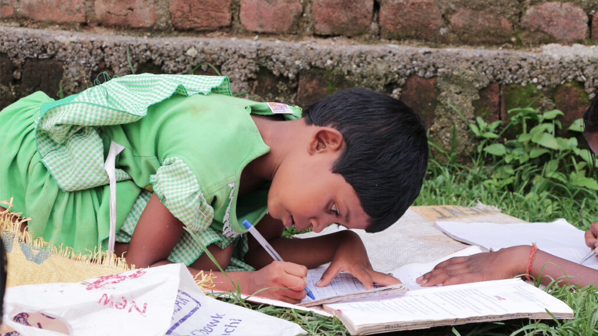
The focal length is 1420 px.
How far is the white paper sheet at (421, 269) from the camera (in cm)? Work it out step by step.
Edges: (394, 276), (483, 250)
Real span ≈ 30.2 cm
Apparent span = √((483 - 394)² + (276 - 250)²) = 93 px
Depth = focal length · real span / apparent span = 1420 · 30.2 / 93 = 461.1 cm
